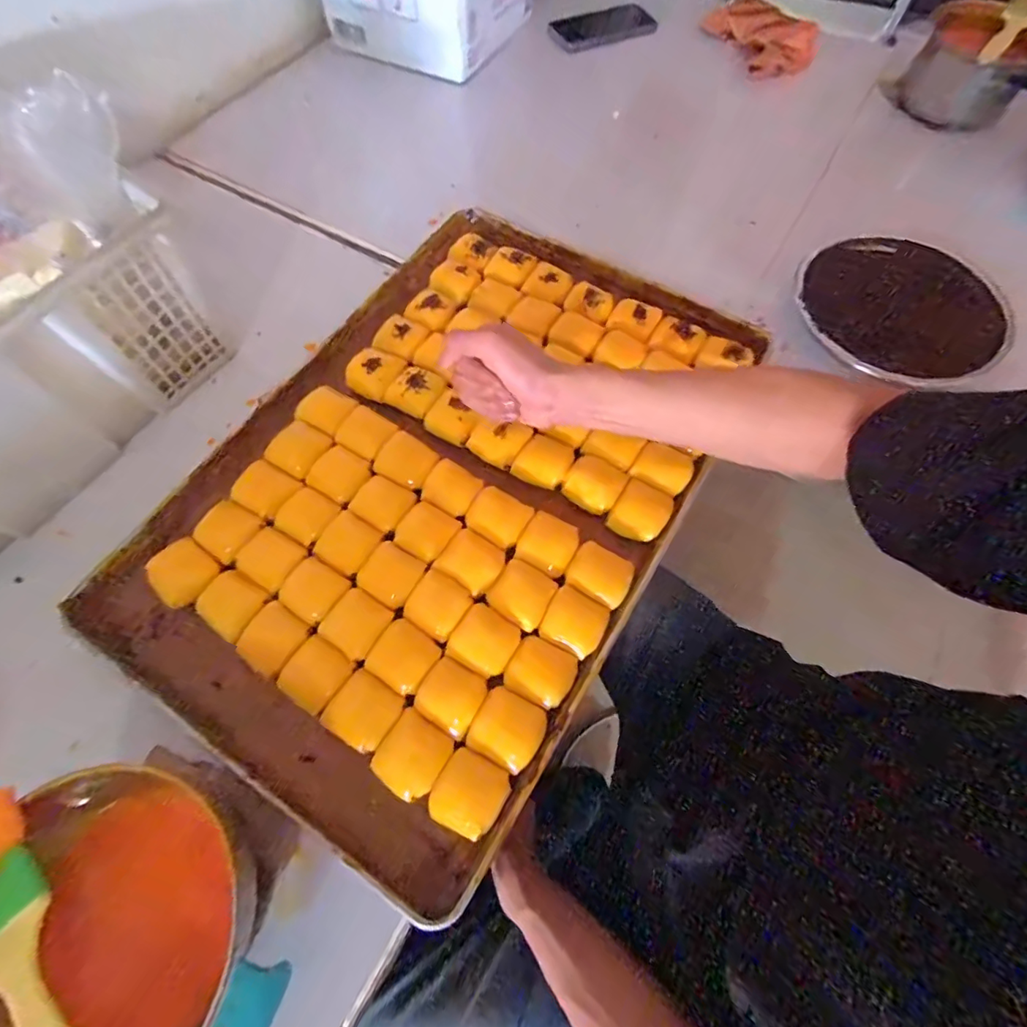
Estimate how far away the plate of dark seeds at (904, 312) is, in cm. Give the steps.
Edges: (796, 276), (1012, 341)
Physical size ≈ 24.2 cm
Size in the image = √((1012 - 796)² + (341 - 276)²) = 226 px
Focal length ≈ 510 px
Distance = focal length × physical size / size in the image = 510 × 24.2 / 226 = 54.6 cm
